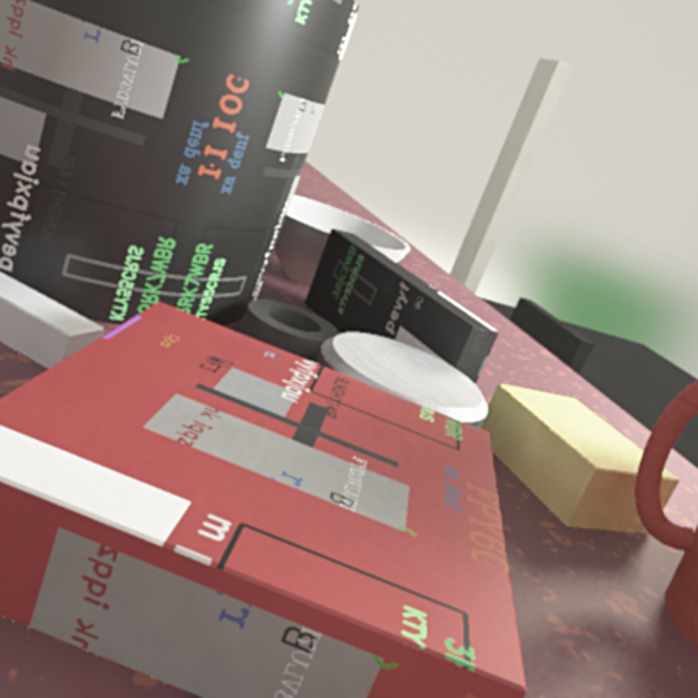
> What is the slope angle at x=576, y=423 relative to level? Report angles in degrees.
approximately 0°
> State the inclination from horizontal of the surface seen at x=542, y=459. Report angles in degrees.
approximately 90°
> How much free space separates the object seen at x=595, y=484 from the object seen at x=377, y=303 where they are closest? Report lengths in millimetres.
approximately 12 millimetres
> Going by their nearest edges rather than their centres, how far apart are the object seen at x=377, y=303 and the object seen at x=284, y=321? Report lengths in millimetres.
approximately 33 millimetres
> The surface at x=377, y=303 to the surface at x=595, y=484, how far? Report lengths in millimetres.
approximately 177 millimetres
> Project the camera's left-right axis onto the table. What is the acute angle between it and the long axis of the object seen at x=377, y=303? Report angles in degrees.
approximately 60°
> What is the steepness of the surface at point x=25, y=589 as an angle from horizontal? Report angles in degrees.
approximately 90°
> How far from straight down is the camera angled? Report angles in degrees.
approximately 73°
